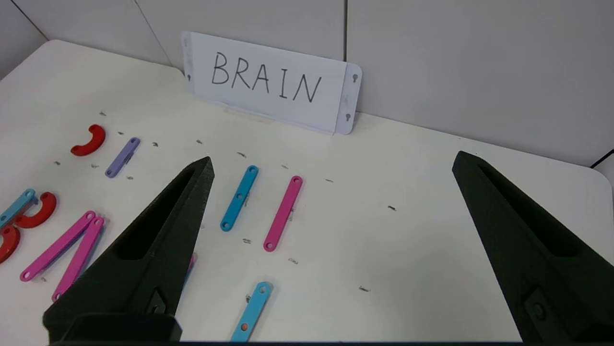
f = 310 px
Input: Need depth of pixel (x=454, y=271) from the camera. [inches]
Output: 16.5 inches
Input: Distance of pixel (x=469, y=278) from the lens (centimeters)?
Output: 41.3 centimeters
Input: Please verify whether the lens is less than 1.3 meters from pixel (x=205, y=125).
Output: yes
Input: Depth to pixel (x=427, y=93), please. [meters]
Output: 0.483 meters
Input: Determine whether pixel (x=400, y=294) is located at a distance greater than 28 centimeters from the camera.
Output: yes
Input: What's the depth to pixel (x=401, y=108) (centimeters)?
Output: 52.7 centimeters
